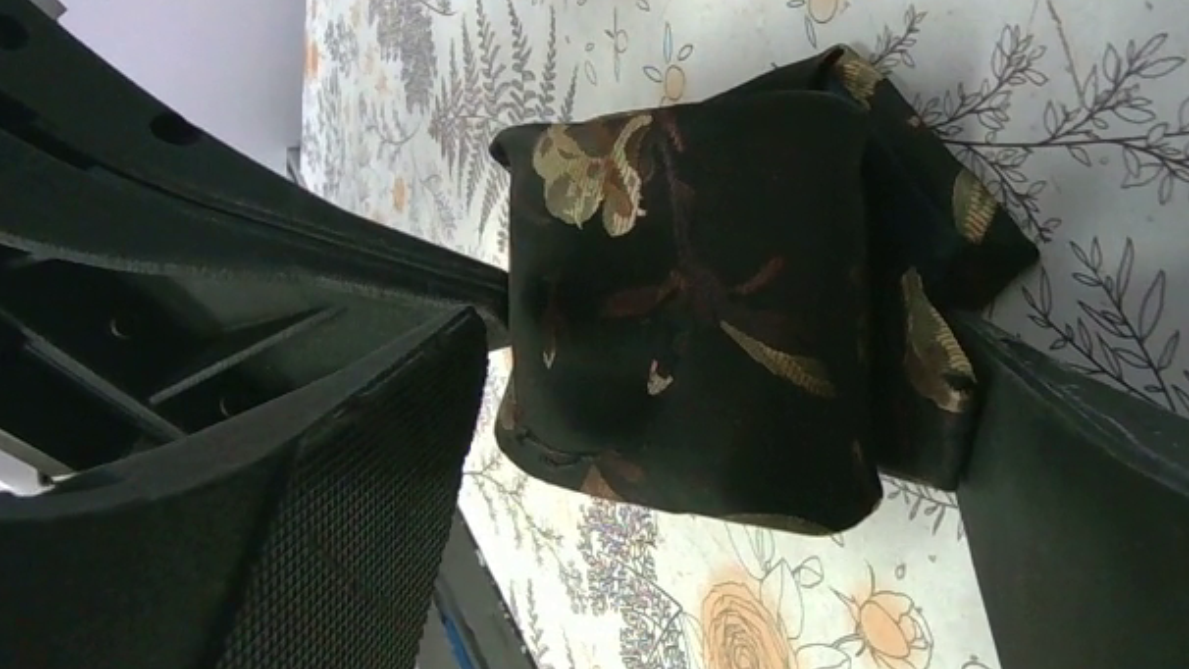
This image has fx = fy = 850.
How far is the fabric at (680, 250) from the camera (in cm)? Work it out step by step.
Actual span ≈ 6.5 cm
Endpoints: (675, 106), (690, 510)
Span in pixels = √((690 − 675)² + (510 − 106)²) = 404 px
Depth = focal length × actual span ÷ span in pixels = 850 × 6.5 ÷ 404 = 13.7 cm
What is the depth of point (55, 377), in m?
0.176
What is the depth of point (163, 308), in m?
0.179
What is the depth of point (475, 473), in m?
0.365
